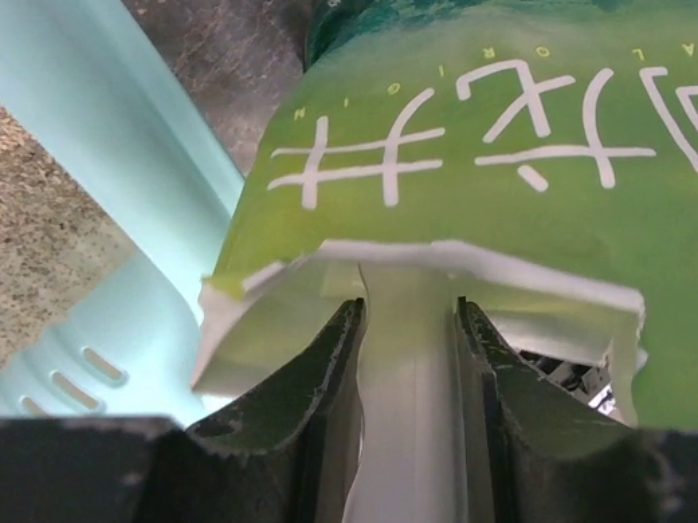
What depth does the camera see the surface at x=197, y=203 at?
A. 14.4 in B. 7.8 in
B
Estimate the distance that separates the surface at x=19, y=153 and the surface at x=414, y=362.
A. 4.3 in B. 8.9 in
B
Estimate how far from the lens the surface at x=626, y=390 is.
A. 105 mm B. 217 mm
A
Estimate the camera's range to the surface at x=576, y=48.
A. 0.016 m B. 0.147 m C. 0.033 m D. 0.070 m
B
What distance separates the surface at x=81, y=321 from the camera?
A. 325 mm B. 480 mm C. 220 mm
C
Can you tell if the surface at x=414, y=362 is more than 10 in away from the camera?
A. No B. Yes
A
